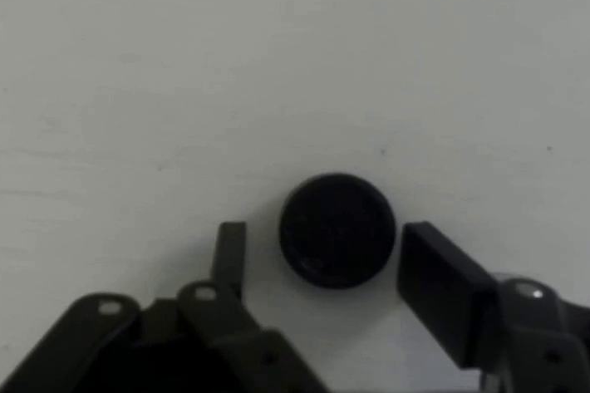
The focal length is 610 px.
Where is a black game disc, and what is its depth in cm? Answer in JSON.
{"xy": [338, 231], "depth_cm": 16.4}
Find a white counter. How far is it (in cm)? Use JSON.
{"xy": [16, 90], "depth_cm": 16.8}
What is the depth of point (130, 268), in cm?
17.2
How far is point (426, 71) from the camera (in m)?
0.168
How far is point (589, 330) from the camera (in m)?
0.119
